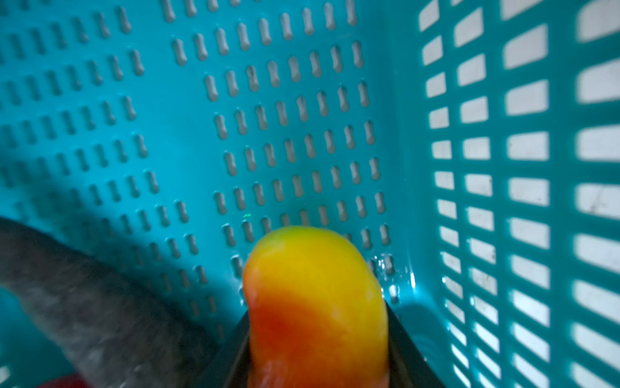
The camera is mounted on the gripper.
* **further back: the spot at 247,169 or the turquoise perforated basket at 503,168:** The spot at 247,169
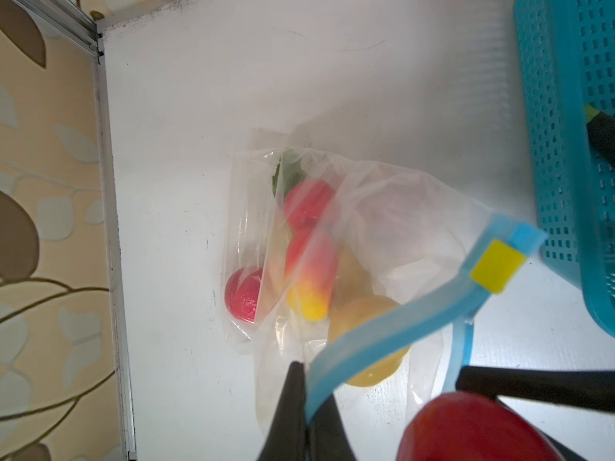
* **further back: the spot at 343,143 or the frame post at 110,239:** The frame post at 110,239
